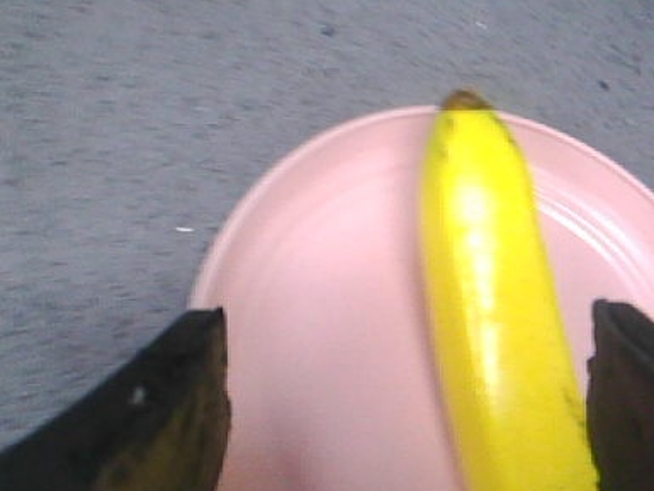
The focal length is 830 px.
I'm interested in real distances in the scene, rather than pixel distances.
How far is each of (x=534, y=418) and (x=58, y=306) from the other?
0.145 m

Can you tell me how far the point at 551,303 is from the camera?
0.819 ft

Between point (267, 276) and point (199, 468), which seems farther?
point (267, 276)

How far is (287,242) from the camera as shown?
28.5cm

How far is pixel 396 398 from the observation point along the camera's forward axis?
27.5 centimetres

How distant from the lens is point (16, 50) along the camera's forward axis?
0.985ft

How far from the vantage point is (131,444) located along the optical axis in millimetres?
80

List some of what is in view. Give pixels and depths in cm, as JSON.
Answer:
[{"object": "plate", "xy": [325, 354], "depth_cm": 27.6}]

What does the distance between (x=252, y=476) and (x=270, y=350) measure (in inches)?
1.55

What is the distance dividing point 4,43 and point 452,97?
15.8 centimetres

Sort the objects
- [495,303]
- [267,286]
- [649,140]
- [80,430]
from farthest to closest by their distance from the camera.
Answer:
[649,140]
[267,286]
[495,303]
[80,430]

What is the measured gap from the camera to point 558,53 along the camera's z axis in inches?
14.17

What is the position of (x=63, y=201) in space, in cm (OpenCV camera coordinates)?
(-8.4, -1.5, 28.1)

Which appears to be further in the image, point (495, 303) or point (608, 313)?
point (495, 303)

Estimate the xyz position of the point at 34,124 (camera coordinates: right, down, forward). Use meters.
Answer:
(-0.097, -0.041, 0.290)

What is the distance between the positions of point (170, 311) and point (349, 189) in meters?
0.073

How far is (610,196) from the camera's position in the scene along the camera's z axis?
1.014 ft

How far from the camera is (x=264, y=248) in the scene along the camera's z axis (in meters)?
0.277
